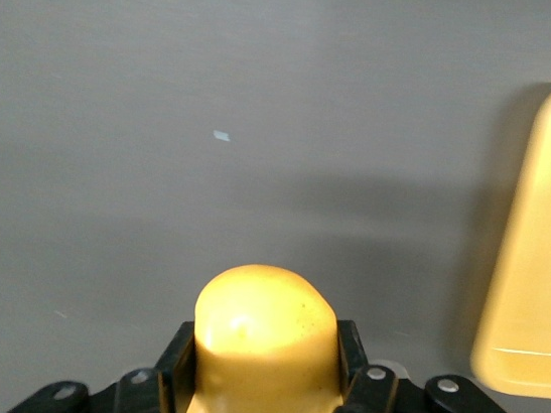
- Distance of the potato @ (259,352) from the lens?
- 137 millimeters.
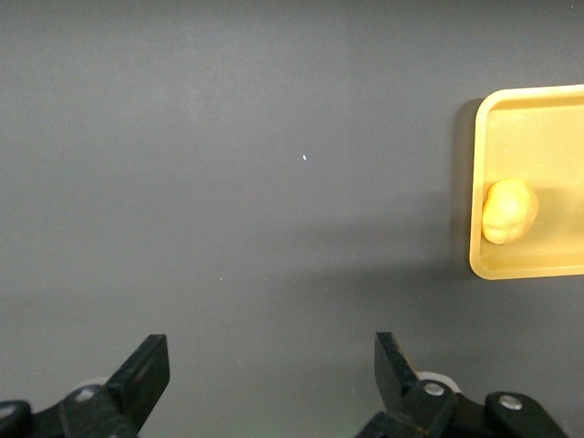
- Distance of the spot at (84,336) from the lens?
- 557 millimeters.
